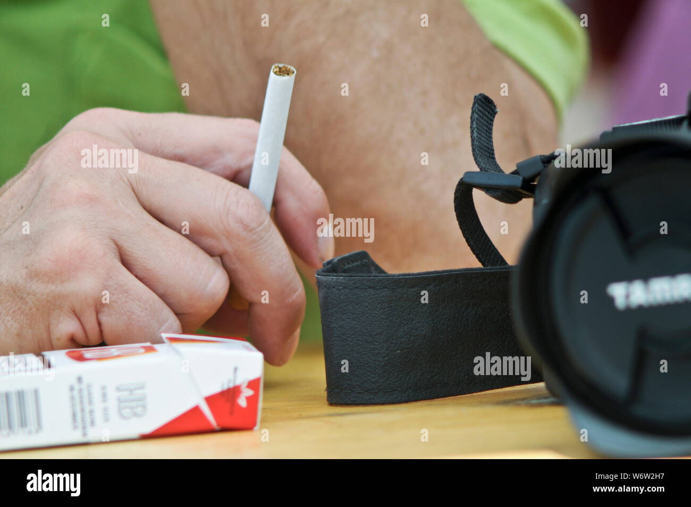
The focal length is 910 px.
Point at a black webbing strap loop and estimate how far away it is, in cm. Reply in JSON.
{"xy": [489, 165], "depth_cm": 26.4}
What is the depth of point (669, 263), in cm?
19.6
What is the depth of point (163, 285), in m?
0.275
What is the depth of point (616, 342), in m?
0.199
